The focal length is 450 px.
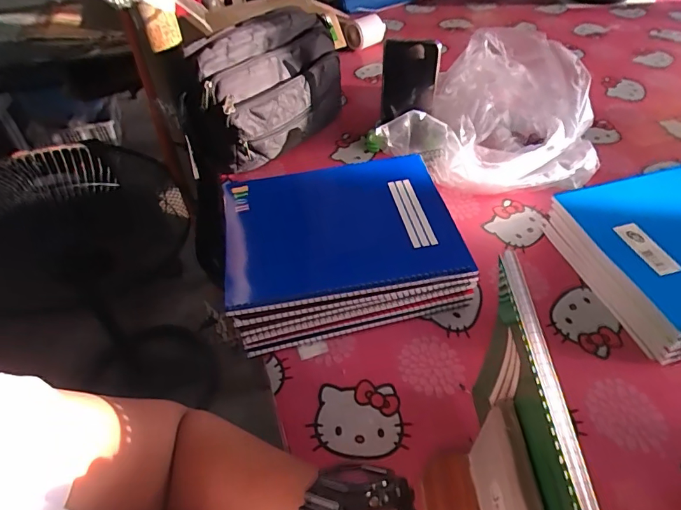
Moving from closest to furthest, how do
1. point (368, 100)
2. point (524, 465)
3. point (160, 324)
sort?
1. point (524, 465)
2. point (368, 100)
3. point (160, 324)

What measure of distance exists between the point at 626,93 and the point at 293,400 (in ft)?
2.610

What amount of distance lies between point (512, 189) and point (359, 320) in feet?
0.956

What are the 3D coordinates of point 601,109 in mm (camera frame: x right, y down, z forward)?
(434, -242, 748)

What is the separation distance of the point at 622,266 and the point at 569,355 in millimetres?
109

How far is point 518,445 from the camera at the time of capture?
28.6cm

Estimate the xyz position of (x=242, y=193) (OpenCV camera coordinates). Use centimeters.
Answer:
(-12.0, -7.5, 54.8)

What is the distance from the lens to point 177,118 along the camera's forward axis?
2.312 feet

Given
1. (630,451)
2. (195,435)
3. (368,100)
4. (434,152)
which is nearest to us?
(195,435)

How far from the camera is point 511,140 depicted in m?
0.669

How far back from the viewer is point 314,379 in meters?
0.454

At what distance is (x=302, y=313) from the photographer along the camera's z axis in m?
0.445

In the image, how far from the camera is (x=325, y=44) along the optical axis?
70.2 centimetres

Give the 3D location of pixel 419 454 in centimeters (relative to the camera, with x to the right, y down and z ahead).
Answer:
(7.0, 17.9, 40.2)

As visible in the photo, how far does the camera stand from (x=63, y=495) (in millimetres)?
225

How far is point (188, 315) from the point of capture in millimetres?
1591

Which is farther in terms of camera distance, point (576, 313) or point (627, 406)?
point (576, 313)

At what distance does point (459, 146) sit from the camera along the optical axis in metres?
0.604

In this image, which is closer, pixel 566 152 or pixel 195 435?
pixel 195 435

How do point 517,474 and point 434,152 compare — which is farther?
point 434,152

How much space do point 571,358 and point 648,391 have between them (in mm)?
69

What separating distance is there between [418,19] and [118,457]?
44.57 inches

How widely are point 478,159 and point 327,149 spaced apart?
0.250 m
